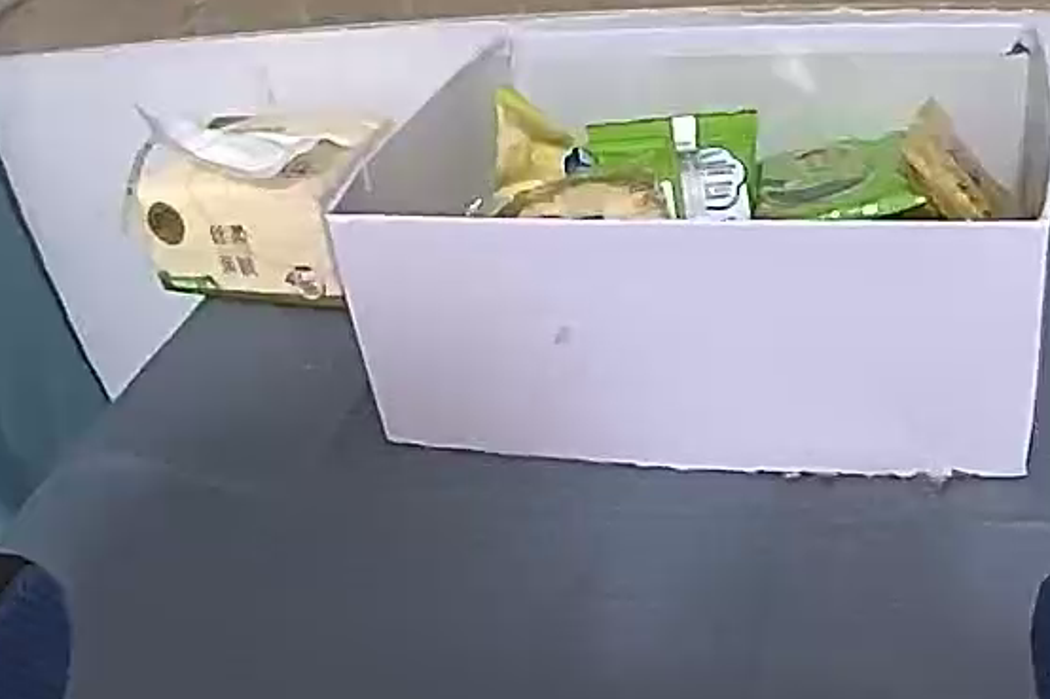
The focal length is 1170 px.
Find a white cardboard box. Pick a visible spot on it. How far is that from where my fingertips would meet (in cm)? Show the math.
Where the fingertips would meet: at (547, 551), depth ≈ 12.9 cm
White cardboard box: at (679, 345), depth ≈ 44.7 cm
Ahead = object depth − fingertip depth = 44.7 − 12.9 = 31.8 cm
Right of the fingertips ≈ 5.3 cm
Down from the fingertips ≈ 0.8 cm
Total distance = √(ahead² + right² + down²) = √(31.8² + 5.3² + 0.8²) = 32.2 cm
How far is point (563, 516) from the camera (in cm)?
46.4
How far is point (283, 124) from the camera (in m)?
0.66
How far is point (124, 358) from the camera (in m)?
0.92
